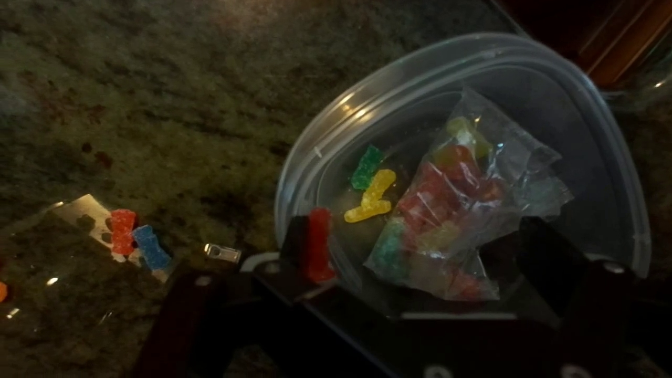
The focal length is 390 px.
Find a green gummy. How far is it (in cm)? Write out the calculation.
Location: (367, 166)
Edge pixels: (354, 188), (378, 149)
Span in pixels = sqrt((378 - 354)**2 + (188 - 149)**2) = 46 px
True span ~ 2.8 cm
Distance = focal length * true span / span in pixels = 390 * 2.8 / 46 = 23.7 cm
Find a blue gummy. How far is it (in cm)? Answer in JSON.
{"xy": [151, 247], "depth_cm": 24.0}
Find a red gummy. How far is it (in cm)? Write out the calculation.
Location: (122, 233)
Edge pixels: (123, 209), (123, 255)
Span in pixels = 255 - 209 = 46 px
True span ~ 3.0 cm
Distance = focal length * true span / span in pixels = 390 * 3.0 / 46 = 25.4 cm
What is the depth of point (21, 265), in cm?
24.1
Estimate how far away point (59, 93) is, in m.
0.220
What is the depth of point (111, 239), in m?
0.243
